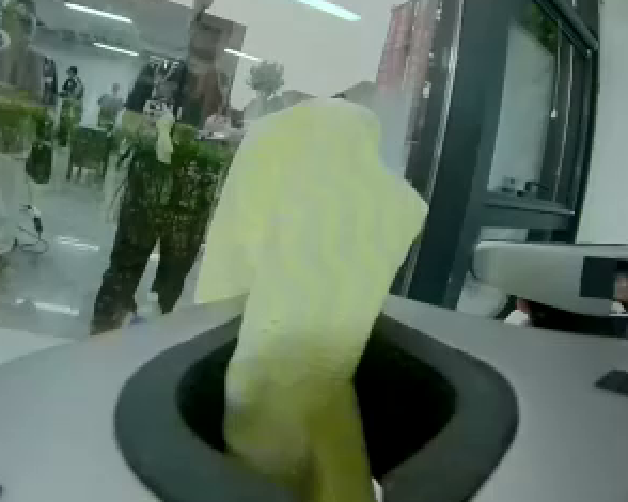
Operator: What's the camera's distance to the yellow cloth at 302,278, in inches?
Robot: 4.0 inches
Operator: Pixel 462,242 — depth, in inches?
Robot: 31.4 inches
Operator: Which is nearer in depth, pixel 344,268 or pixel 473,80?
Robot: pixel 344,268
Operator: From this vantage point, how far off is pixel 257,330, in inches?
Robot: 4.1 inches
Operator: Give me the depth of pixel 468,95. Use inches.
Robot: 28.9 inches
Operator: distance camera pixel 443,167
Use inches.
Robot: 32.0 inches
